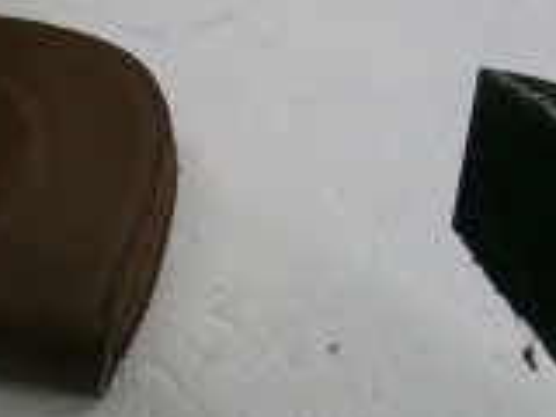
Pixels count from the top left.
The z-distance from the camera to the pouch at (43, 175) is fifteen centimetres.
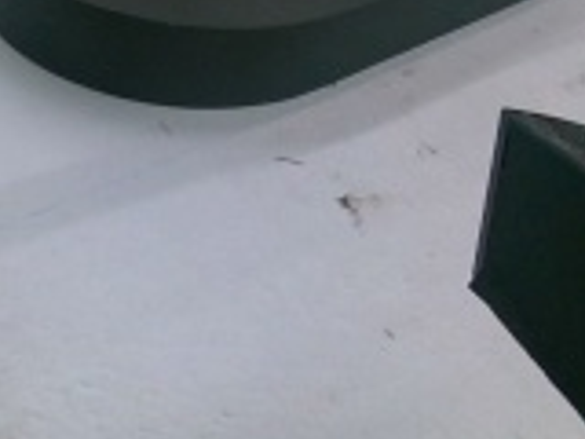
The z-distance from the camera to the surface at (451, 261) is twenty-three centimetres.
